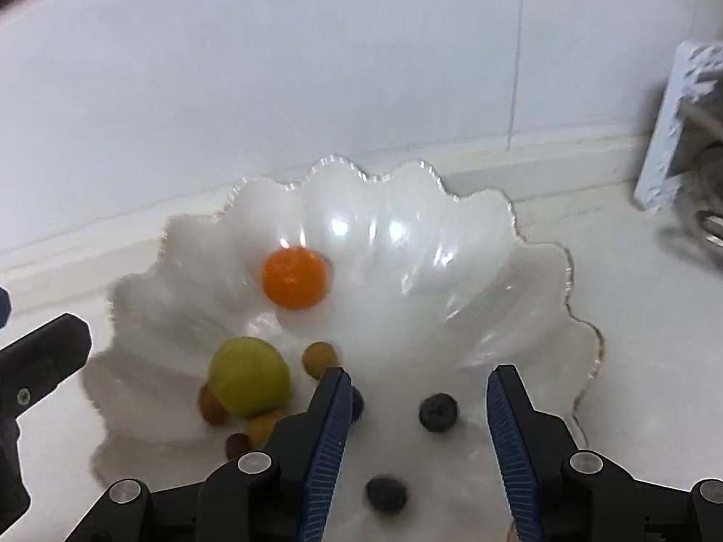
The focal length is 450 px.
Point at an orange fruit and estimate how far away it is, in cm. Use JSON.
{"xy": [297, 278], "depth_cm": 29.2}
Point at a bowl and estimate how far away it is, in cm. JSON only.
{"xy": [529, 267], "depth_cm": 26.4}
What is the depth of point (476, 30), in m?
0.290
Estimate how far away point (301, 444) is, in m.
0.086
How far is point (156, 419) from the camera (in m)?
0.220
